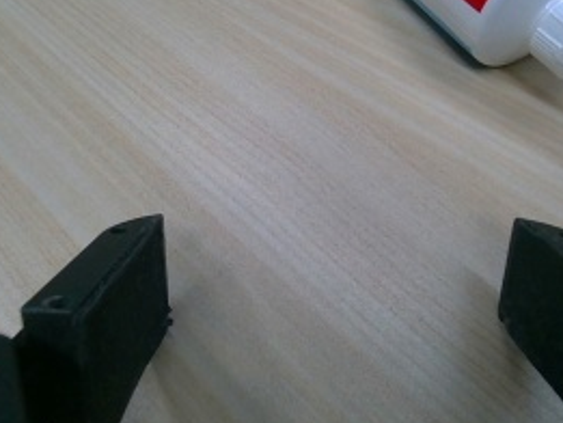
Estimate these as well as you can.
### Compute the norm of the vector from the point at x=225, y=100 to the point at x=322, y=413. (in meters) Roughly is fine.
Close to 0.09 meters.

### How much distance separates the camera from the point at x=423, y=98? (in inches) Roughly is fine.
Close to 5 inches.

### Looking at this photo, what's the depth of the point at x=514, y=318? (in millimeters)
The depth is 91 millimeters.

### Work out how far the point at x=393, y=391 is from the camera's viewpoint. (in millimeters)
It's roughly 97 millimeters from the lens.

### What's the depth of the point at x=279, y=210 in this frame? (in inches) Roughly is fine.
I'd say 5 inches.

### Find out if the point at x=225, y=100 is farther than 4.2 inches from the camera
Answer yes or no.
Yes.

